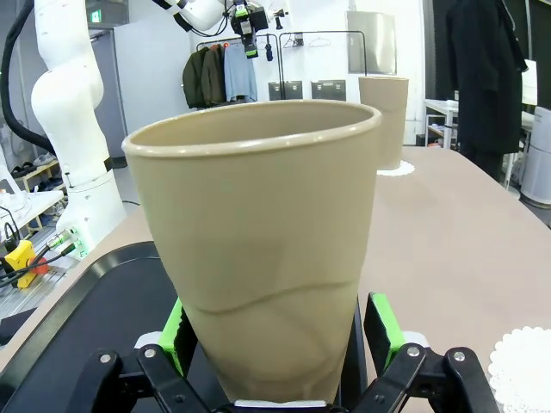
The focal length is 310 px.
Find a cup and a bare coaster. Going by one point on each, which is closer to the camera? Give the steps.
Cup: at (267, 249), depth ≈ 7.0 cm
Bare coaster: at (521, 366), depth ≈ 15.2 cm
Depths: 7.0 < 15.2
Closer to the camera: cup
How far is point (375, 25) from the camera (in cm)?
321.3
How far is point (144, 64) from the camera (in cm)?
352.0
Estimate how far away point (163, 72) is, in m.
3.575
